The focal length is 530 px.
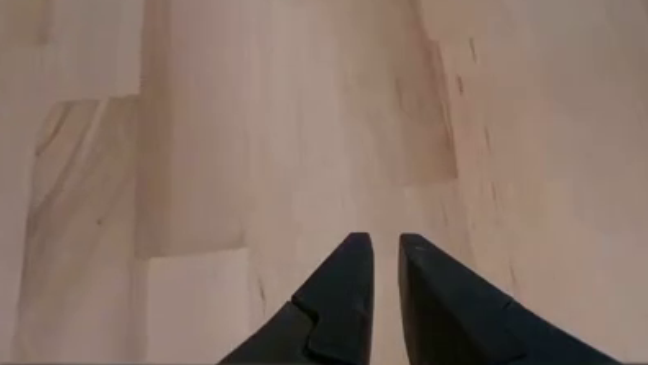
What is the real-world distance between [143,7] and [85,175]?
0.092m

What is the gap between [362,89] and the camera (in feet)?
0.809

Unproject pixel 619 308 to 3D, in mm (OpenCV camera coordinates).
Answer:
(118, 50, 208)

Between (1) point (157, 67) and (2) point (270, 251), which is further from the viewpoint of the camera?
(1) point (157, 67)

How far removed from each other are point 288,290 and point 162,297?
5.0 cm

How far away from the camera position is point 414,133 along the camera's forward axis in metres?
0.238

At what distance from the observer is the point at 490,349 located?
0.206ft

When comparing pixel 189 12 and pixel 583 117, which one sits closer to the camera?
pixel 583 117

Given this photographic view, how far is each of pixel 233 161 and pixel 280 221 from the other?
0.035m

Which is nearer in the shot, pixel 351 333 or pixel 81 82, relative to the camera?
pixel 351 333

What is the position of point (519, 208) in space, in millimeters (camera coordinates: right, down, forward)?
(84, 11, 224)

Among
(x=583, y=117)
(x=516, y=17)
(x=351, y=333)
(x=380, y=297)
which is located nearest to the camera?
(x=351, y=333)

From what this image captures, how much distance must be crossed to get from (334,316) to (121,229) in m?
0.178

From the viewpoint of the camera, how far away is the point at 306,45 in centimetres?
25.6

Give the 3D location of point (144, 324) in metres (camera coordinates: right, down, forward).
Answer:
(-0.070, 0.056, 0.212)

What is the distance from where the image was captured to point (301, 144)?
237 mm

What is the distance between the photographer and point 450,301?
0.076m

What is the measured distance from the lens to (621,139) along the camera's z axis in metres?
0.234

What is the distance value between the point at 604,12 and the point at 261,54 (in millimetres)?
174

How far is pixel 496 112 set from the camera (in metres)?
0.241

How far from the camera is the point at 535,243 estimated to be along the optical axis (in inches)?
8.61

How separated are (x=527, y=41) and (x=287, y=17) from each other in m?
0.119

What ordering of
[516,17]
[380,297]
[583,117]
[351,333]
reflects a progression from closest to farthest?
[351,333] → [380,297] → [583,117] → [516,17]
